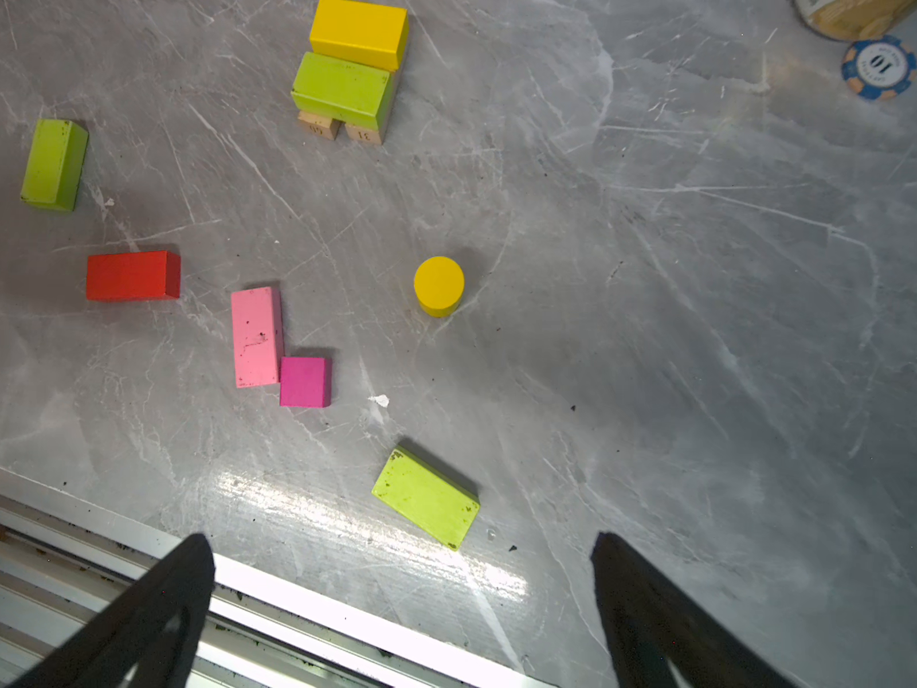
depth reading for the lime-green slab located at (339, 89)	24.8 cm
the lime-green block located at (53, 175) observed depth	28.2 cm
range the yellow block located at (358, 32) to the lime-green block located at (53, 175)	24.1 cm
